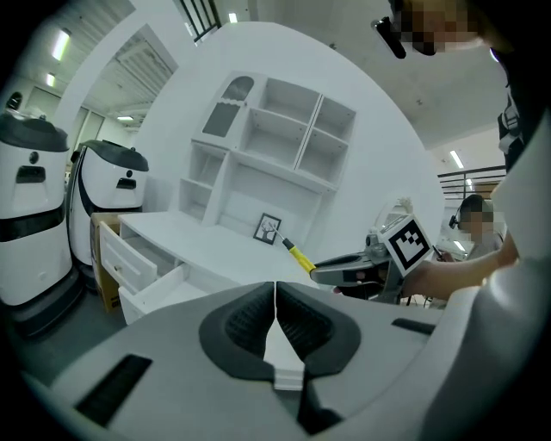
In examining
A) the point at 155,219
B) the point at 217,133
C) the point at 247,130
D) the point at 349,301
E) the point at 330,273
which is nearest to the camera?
the point at 349,301

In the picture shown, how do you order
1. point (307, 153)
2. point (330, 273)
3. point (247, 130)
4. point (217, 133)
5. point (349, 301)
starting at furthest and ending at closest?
point (307, 153), point (247, 130), point (217, 133), point (330, 273), point (349, 301)

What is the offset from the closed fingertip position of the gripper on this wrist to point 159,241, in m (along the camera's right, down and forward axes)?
(-0.460, 0.034, 0.298)

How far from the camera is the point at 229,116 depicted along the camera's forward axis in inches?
27.79

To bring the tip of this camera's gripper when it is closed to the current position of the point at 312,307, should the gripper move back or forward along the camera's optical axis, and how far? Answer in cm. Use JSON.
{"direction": "back", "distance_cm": 4.4}

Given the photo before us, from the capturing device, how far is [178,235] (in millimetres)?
534

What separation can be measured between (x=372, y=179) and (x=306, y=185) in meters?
0.682

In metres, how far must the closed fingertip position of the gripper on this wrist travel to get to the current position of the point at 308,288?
0.027

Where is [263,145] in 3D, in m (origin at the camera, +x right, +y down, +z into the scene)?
(-0.093, -0.603, 0.971)

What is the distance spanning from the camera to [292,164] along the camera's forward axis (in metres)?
0.988

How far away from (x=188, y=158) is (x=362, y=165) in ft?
4.623

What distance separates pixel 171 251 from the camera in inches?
15.64

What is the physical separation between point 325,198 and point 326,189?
0.131m

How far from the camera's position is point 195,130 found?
2.295 ft

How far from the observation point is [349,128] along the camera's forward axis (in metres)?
0.793

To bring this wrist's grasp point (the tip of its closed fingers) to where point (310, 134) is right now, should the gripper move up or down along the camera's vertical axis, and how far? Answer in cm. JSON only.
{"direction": "up", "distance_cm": 59.9}

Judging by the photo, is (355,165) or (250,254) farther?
(355,165)

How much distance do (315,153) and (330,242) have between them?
75.8cm

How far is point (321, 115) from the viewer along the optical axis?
90.6 cm

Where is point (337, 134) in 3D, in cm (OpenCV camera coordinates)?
(53.7, -73.8, 95.7)

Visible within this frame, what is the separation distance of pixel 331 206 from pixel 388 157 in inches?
38.09

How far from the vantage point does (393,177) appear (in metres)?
1.013

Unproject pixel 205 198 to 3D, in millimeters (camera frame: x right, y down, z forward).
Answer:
(-576, -172, 990)

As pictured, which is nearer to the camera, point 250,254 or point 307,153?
point 250,254

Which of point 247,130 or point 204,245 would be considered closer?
point 204,245

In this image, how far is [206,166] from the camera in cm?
96.3

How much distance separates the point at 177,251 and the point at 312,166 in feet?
3.390
